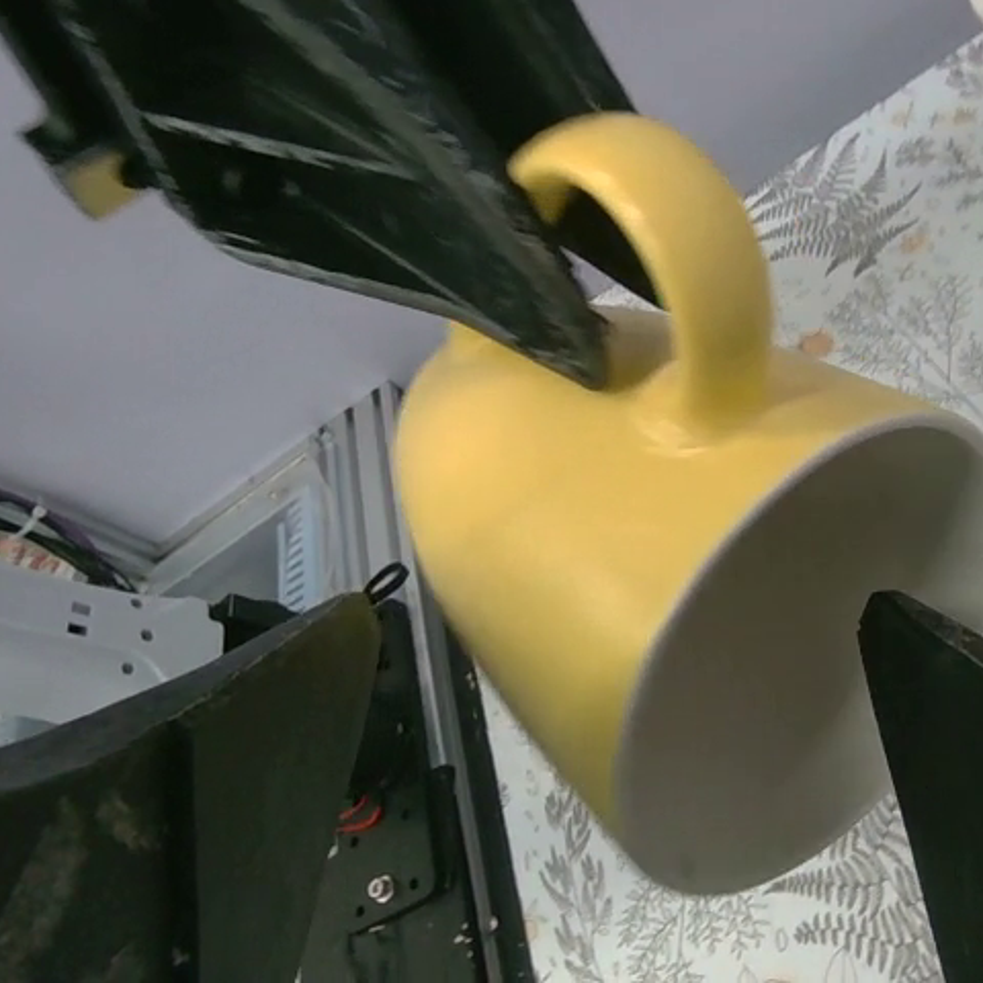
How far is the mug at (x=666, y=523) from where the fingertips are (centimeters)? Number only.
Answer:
4.7
